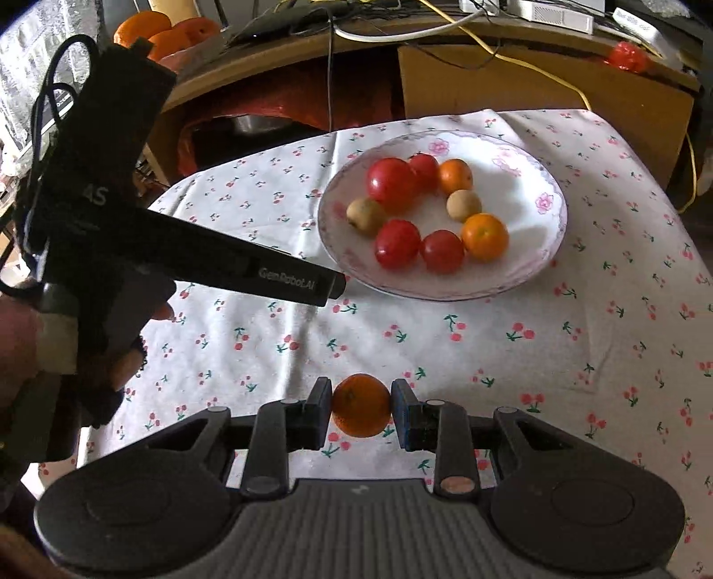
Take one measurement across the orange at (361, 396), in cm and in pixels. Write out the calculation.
Physical size ~ 2.8 cm
Edge pixels: (361, 373), (361, 438)
Apparent size = 438 - 373 = 65 px
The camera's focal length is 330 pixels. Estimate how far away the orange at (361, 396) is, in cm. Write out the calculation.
Distance from the camera = focal length * physical size / apparent size = 330 * 2.8 / 65 = 14.2 cm
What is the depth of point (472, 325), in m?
0.199
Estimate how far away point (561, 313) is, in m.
0.186
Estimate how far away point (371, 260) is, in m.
0.226
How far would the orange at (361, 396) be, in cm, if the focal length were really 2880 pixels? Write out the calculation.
Distance from the camera = focal length * physical size / apparent size = 2880 * 2.8 / 65 = 124.1 cm
